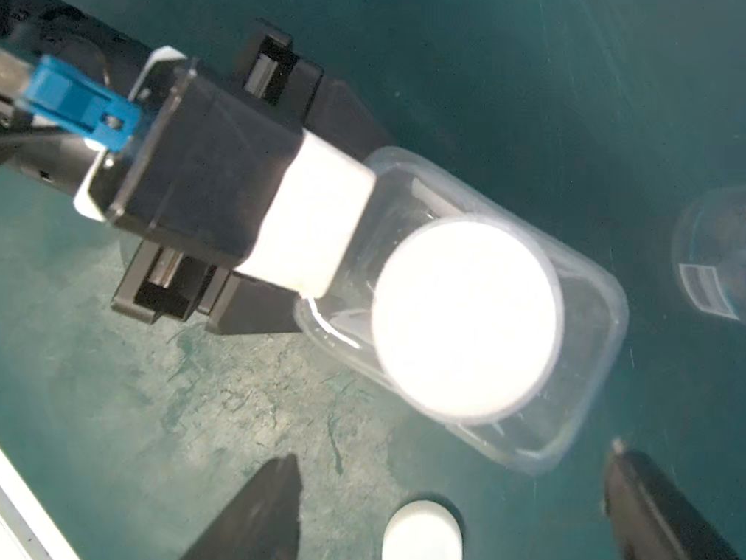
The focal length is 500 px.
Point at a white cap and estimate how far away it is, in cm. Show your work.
Pixel: (422, 549)
Edges: (382, 551), (462, 551)
Span in the image = 462 - 382 = 80 px
Physical span ≈ 4.0 cm
Depth = focal length · physical span / span in the image = 500 · 4.0 / 80 = 25.0 cm
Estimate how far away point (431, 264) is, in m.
0.10
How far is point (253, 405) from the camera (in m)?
0.26
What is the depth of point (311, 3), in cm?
28.3
